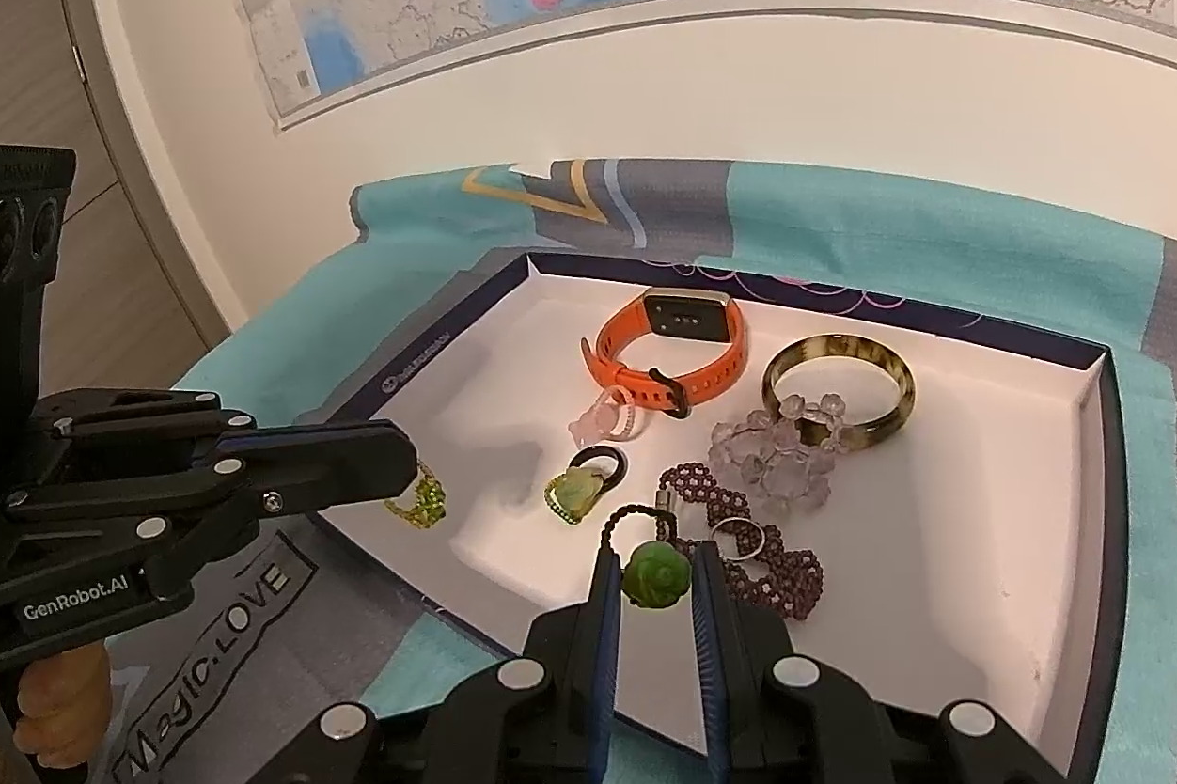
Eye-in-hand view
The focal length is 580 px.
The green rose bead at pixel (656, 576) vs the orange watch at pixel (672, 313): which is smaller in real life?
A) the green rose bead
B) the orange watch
A

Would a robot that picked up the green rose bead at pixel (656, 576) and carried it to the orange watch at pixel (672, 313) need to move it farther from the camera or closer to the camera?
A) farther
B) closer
A

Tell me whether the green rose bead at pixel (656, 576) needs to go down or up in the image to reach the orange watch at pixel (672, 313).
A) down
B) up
B

